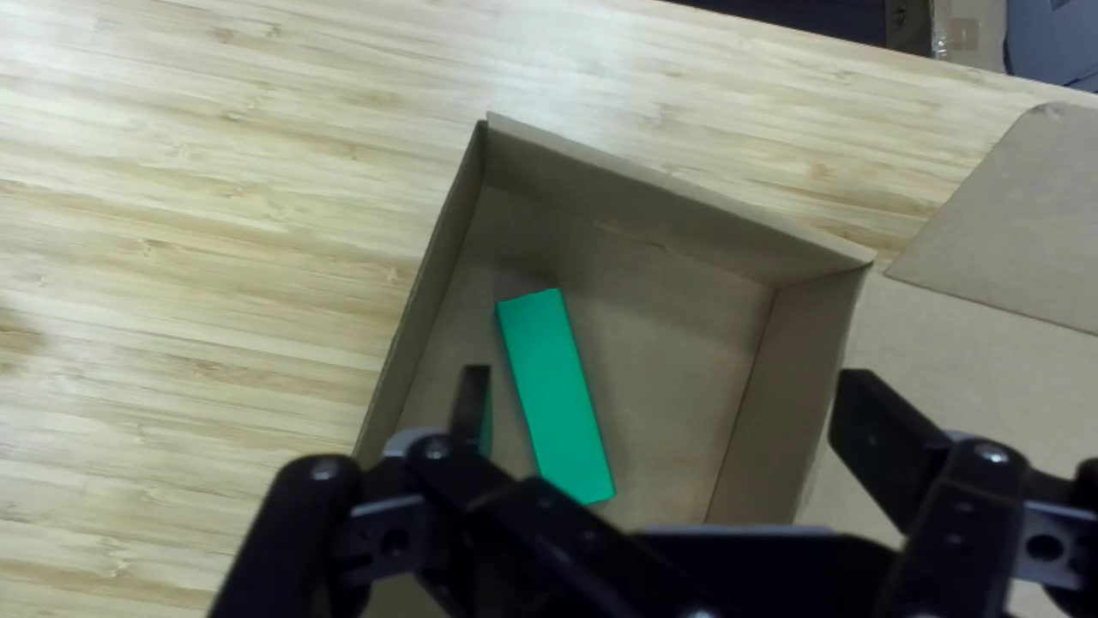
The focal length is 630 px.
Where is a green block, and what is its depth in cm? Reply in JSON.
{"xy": [558, 398], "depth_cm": 25.9}
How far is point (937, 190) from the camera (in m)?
0.30
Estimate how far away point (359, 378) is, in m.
0.27
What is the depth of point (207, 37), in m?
0.27
